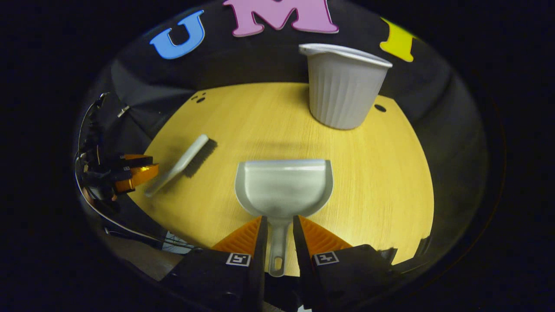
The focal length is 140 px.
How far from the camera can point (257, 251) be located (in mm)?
81

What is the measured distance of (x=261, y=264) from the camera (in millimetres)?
65

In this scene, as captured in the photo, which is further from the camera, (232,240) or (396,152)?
(396,152)

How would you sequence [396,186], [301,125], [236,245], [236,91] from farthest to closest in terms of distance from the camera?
[236,91]
[301,125]
[396,186]
[236,245]

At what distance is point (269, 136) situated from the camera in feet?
1.230

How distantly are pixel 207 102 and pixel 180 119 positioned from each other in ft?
0.541

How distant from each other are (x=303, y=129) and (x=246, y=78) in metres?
0.430

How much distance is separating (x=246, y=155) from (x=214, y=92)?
20.21 inches

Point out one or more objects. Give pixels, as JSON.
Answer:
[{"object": "dustpan", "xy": [284, 186]}, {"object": "bench", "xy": [382, 173]}]

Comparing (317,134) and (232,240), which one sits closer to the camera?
(232,240)

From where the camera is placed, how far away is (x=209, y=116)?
0.479m

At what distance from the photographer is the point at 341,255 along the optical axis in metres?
0.062

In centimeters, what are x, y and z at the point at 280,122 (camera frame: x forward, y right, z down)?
(39.9, 0.7, -12.3)

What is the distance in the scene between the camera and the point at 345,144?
32.1 centimetres

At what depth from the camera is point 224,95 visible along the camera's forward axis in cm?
54.2

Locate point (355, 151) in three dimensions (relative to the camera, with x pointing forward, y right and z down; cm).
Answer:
(30.8, 19.3, -2.4)

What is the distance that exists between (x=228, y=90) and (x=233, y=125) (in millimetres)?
315

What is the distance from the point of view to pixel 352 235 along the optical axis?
20.6cm
